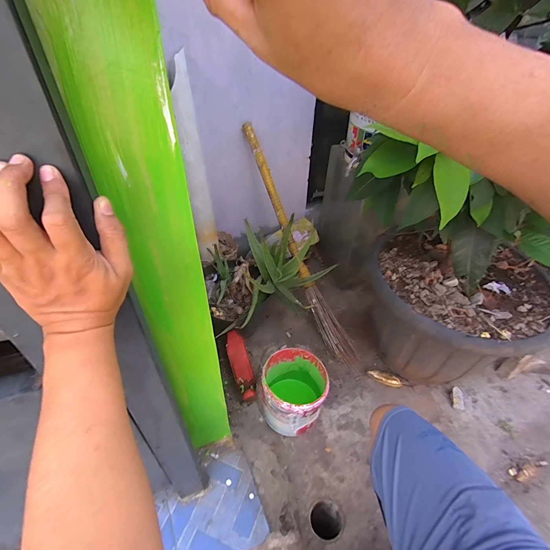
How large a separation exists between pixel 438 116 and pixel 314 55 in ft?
0.23

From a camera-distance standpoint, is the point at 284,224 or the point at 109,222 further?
the point at 284,224

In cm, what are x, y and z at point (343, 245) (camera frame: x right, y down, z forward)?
(27.5, -11.8, 127.3)

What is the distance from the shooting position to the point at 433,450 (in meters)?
0.58

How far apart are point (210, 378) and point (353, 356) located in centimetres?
60.7

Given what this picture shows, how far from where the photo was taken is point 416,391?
1.02 meters

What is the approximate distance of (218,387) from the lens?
663 mm

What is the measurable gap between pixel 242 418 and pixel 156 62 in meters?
0.93

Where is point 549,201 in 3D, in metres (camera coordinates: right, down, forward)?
(0.171, -0.046, 0.196)

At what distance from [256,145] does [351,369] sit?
2.721 feet

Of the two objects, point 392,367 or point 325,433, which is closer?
point 325,433

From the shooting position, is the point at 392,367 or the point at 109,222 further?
the point at 392,367

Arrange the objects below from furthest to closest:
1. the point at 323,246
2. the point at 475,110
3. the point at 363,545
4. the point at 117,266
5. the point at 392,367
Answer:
the point at 323,246, the point at 392,367, the point at 363,545, the point at 117,266, the point at 475,110

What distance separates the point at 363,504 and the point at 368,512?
0.064 feet

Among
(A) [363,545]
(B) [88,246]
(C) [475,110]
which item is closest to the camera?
(C) [475,110]

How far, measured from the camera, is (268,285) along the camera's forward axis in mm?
1031

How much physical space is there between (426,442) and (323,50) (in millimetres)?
666

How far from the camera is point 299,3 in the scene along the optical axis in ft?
0.43

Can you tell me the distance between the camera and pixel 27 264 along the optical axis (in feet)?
0.79

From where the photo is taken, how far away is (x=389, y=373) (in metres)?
1.05

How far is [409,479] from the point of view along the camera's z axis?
54.9cm

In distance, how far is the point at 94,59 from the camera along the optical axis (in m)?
0.28

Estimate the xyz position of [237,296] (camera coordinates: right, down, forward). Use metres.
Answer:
(-0.129, 0.076, 1.096)
